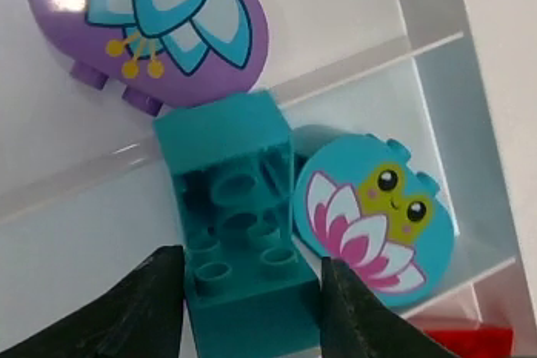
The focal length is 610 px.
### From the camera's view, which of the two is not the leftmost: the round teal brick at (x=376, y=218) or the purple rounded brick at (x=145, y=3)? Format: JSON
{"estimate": "the round teal brick"}

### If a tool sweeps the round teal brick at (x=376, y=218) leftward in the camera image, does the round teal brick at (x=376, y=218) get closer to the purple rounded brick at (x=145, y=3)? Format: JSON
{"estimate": "yes"}

